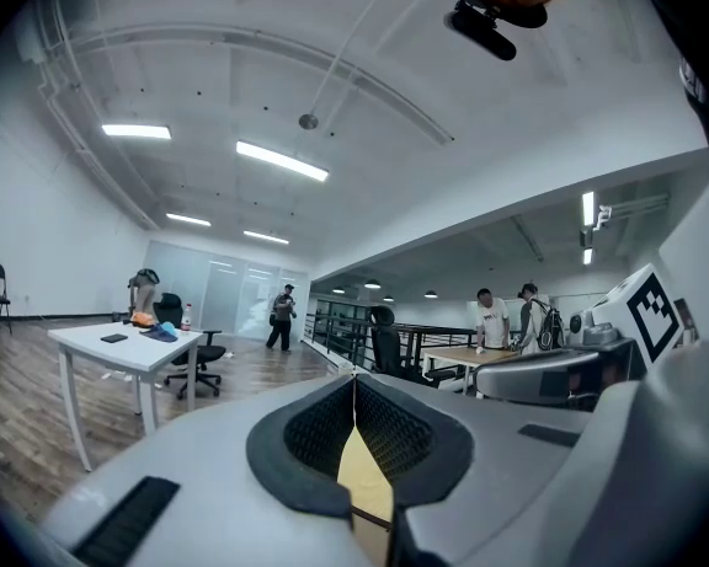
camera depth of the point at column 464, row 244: 4.98 meters
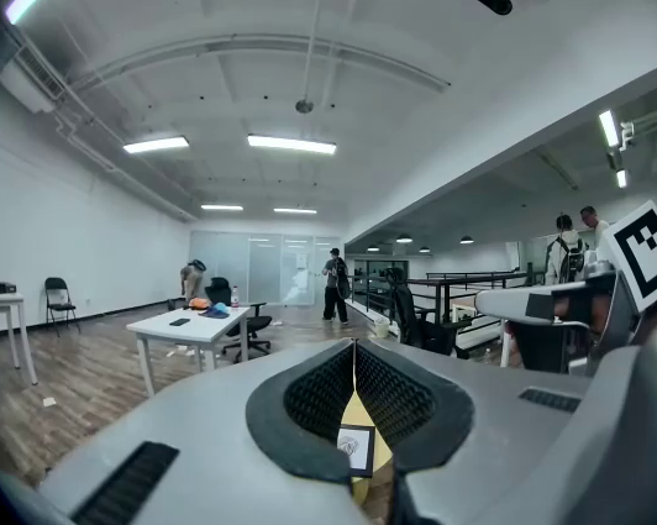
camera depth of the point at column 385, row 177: 3.39 meters
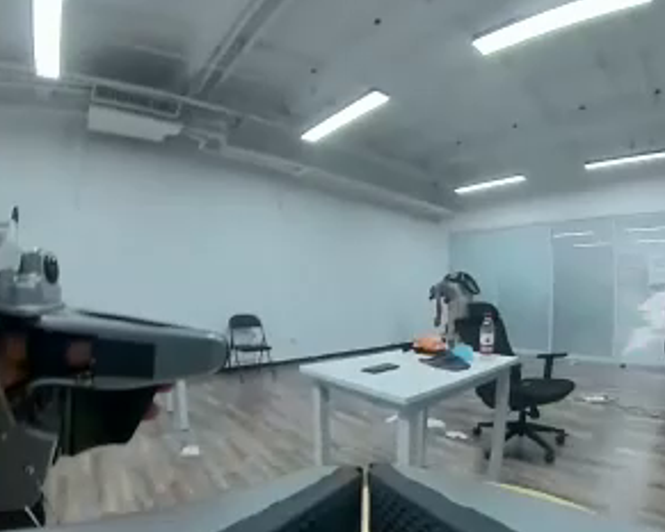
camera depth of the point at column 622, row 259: 4.29 meters
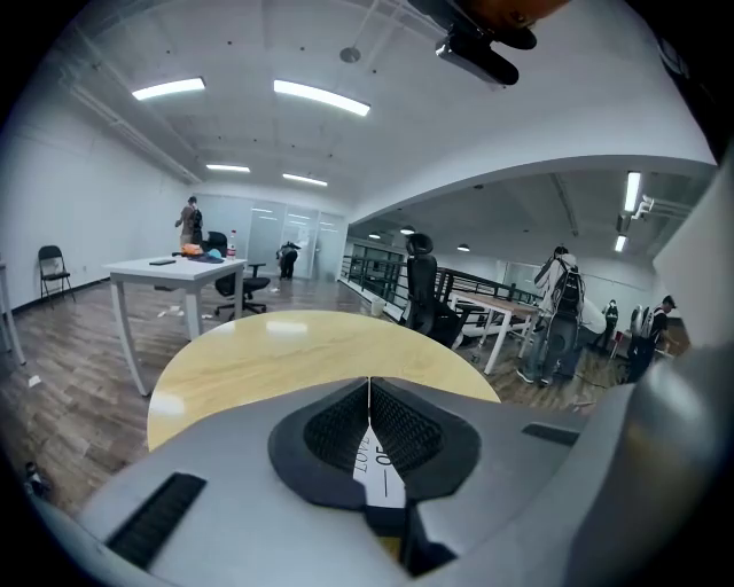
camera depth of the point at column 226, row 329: 0.33 meters
